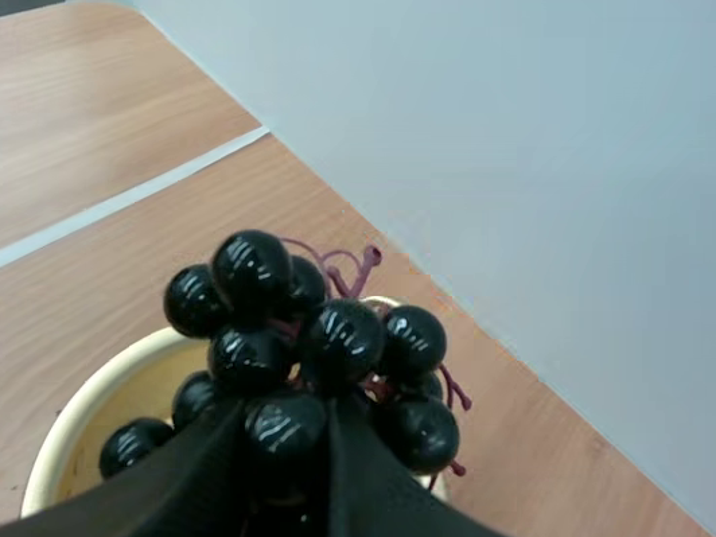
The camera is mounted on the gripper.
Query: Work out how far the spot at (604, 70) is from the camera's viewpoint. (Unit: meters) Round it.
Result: Approx. 0.23 m
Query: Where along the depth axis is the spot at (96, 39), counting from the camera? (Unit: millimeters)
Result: Approx. 441 mm
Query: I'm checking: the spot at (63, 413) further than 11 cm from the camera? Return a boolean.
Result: True
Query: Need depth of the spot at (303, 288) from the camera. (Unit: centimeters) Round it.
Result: Approx. 12 cm
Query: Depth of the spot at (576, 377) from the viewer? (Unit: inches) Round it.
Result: Approx. 13 in
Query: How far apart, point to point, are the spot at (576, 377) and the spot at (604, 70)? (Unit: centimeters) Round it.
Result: Approx. 19 cm
